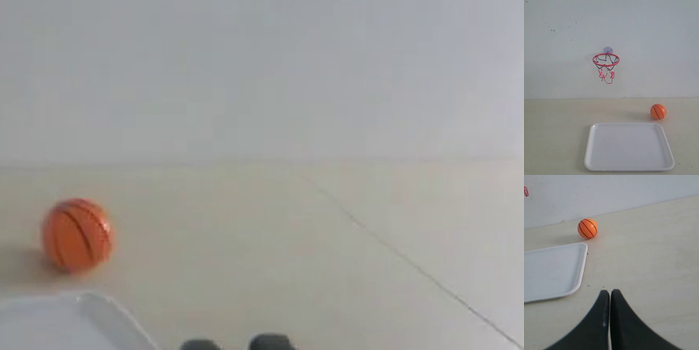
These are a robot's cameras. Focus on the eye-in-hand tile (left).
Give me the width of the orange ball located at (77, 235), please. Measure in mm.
About 57 mm across.

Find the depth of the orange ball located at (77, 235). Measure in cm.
Its depth is about 64.0 cm.

